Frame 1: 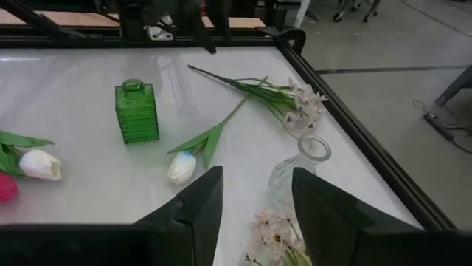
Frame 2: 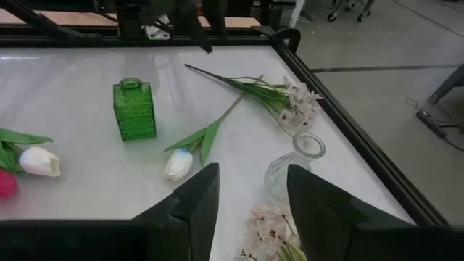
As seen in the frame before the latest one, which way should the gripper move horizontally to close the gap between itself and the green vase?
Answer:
left
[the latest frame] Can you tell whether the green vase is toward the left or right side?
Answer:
left
